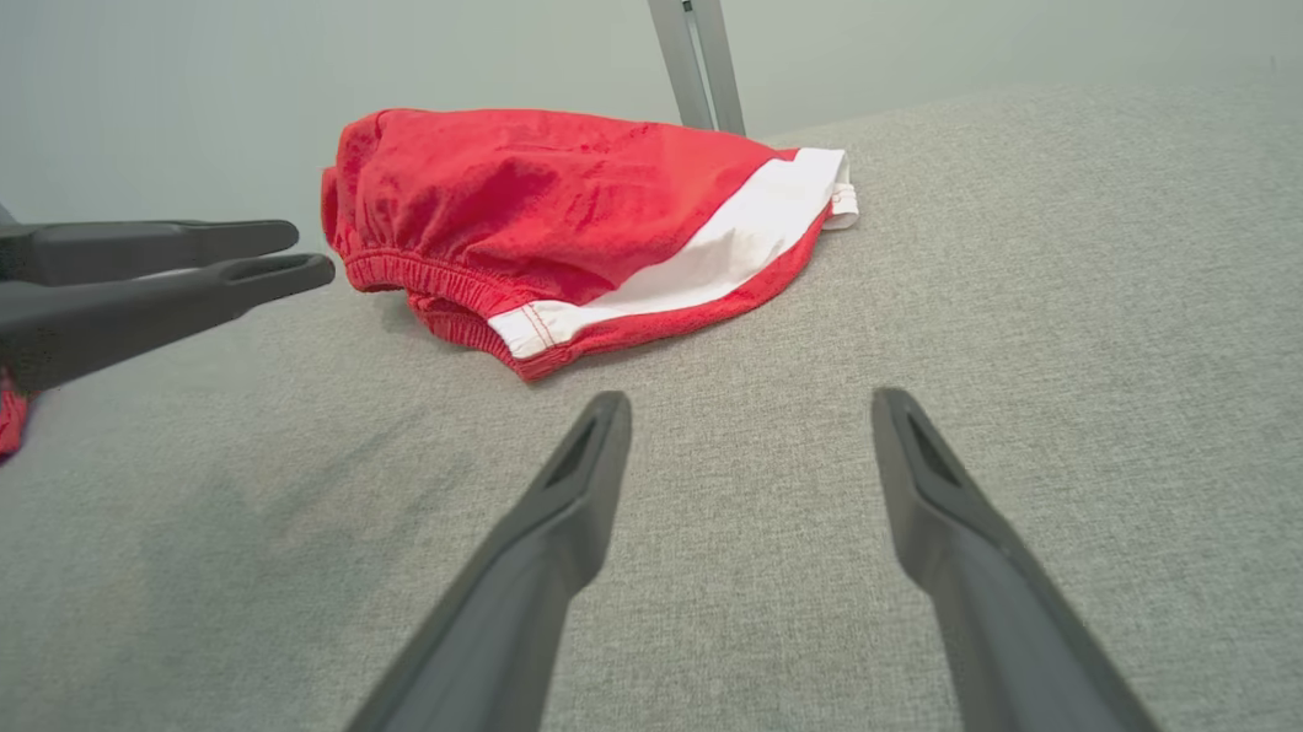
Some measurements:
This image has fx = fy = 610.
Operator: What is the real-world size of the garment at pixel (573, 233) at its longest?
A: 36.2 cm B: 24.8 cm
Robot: B
